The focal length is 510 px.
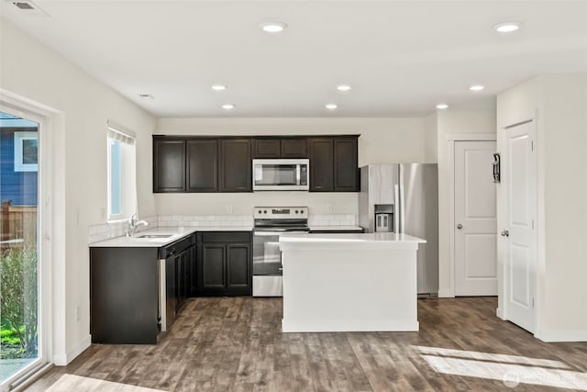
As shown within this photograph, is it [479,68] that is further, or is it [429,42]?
[479,68]

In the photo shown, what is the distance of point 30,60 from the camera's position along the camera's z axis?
348cm

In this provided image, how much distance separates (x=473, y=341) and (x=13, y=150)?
4014 mm

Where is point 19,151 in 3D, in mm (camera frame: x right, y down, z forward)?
(-1913, -314, 3586)

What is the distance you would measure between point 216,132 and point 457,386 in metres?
4.84

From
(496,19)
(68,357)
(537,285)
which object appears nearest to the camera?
(496,19)

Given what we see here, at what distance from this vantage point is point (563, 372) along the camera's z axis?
3766 mm

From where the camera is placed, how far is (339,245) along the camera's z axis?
484 cm

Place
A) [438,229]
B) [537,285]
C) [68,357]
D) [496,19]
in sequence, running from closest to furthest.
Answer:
[496,19] → [68,357] → [537,285] → [438,229]

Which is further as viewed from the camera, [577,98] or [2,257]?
[577,98]

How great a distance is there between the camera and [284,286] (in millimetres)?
4965

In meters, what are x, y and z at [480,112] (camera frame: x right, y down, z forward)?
(2.41, -1.08, 6.62)

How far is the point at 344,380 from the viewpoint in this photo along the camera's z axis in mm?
3604

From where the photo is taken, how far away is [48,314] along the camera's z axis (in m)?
3.93

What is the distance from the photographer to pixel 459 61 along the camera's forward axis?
415 centimetres

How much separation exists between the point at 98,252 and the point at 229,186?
2.70m

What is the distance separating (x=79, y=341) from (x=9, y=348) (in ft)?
2.78

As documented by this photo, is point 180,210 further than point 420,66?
Yes

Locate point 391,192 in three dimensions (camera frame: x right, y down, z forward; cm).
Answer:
(124, -5, 654)

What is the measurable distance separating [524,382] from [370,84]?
9.55 feet

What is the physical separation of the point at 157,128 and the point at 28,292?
3.77 metres

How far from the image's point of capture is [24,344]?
3.66m

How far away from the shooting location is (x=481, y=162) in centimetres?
667
